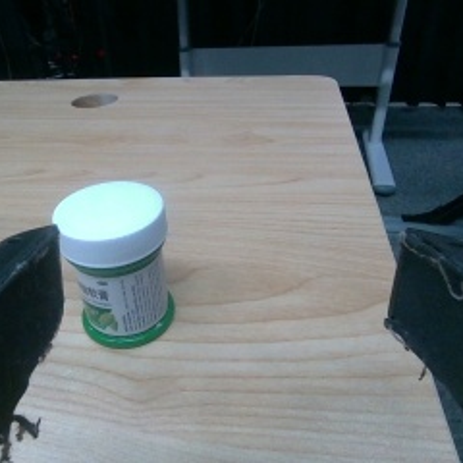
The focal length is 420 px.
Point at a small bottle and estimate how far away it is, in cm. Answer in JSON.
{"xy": [108, 217], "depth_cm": 14.9}
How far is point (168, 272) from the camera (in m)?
0.205
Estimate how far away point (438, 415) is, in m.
0.136
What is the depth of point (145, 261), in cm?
15.0
